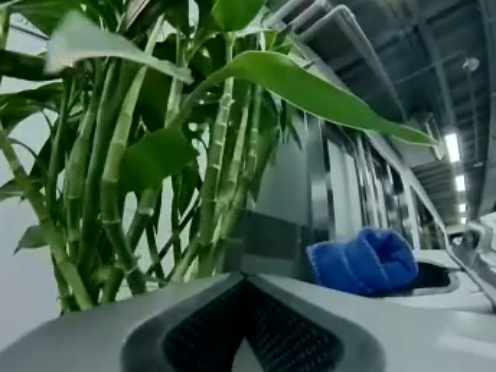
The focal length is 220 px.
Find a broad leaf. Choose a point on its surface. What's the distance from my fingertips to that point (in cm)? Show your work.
Where the fingertips would meet: at (255, 270), depth ~ 11.0 cm
Broad leaf: at (157, 156), depth ~ 17.5 cm
Forward = object depth - fingertip depth = 17.5 - 11.0 = 6.5 cm
Right of the fingertips ~ -7.7 cm
Down from the fingertips ~ -6.5 cm
Distance = sqrt(forward**2 + right**2 + down**2) = sqrt(6.5**2 + (-7.7)**2 + (-6.5)**2) = 12.0 cm
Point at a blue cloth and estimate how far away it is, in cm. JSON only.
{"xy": [375, 264], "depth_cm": 12.3}
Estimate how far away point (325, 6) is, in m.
1.429
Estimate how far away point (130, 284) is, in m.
0.174
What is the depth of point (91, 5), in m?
0.284
